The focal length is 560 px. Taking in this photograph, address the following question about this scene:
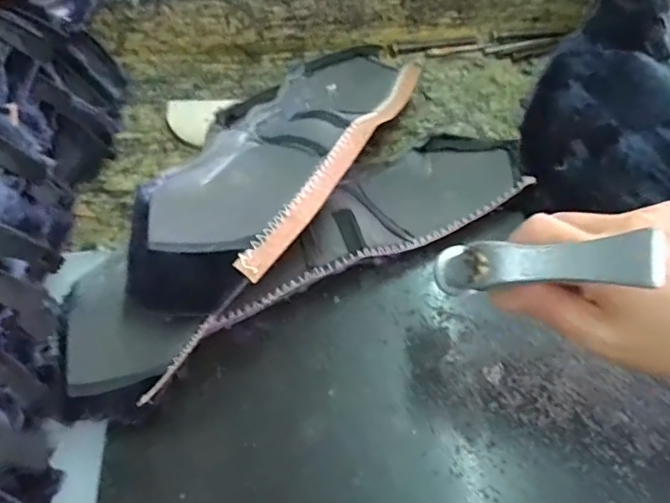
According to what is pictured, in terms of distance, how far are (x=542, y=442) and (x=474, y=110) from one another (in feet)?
0.972

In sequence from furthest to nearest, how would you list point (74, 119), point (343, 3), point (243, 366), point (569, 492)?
point (343, 3) → point (74, 119) → point (243, 366) → point (569, 492)

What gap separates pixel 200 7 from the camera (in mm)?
503

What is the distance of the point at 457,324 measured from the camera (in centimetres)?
38.5

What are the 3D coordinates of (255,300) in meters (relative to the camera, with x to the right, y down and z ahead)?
(-0.053, 0.033, 0.368)

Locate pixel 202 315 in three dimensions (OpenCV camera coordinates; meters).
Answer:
(-0.080, 0.039, 0.336)

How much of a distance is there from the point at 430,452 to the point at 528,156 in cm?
22.6

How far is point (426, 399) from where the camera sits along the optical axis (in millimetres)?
361

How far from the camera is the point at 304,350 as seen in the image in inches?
15.04

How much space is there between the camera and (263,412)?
0.363 metres

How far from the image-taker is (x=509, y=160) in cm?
42.8

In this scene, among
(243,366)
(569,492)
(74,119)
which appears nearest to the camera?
(569,492)

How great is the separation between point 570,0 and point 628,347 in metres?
0.386

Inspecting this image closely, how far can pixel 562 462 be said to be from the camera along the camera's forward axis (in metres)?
0.341

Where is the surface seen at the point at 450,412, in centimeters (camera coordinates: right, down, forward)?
(7.4, 10.4, 35.7)

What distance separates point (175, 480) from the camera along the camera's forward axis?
343 millimetres

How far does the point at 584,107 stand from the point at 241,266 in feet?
0.896

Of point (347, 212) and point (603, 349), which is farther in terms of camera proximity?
point (347, 212)

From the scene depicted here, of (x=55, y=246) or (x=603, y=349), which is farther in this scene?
(x=55, y=246)

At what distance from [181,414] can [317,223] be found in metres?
0.155

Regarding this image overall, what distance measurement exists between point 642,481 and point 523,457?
0.070 meters

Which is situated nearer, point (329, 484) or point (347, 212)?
point (329, 484)

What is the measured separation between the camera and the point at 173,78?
53.9 cm
